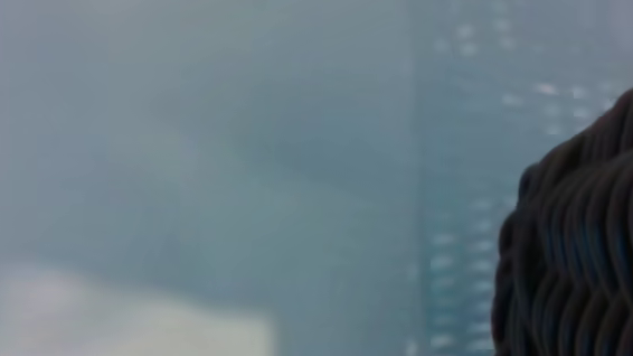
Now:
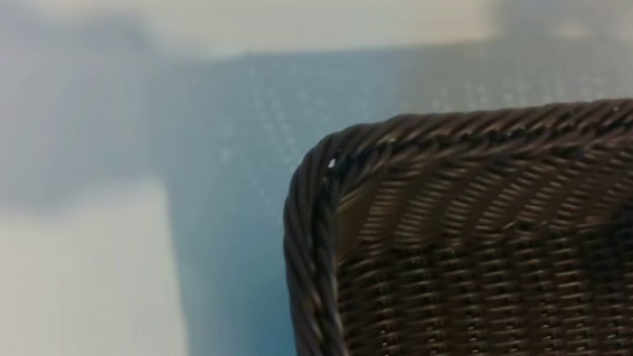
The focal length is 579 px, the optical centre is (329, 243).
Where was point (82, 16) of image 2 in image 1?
out of view
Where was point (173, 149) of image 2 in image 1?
out of view
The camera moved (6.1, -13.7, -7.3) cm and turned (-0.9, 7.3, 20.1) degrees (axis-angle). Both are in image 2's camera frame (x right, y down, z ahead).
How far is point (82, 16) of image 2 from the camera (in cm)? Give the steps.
In image 1: out of view, so can't triangulate
Depth by eye ~ 19.6 cm
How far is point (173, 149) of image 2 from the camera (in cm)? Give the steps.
In image 1: out of view, so can't triangulate
Depth by eye ~ 20.1 cm
